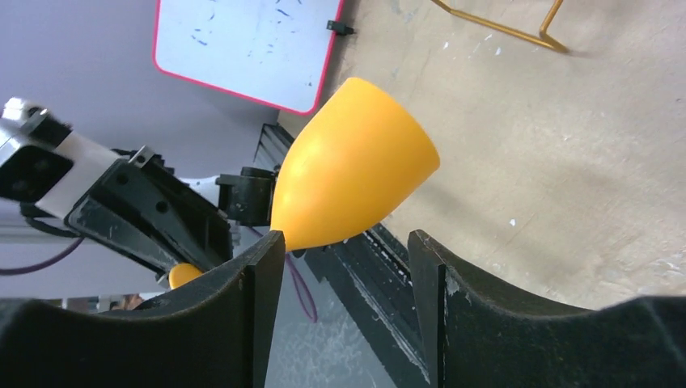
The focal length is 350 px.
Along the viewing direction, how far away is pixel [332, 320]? 0.520 m or so.
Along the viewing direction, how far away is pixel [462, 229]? 0.354 m or so.
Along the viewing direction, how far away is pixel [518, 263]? 0.304 m or so.
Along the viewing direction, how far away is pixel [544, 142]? 0.293 m or so.
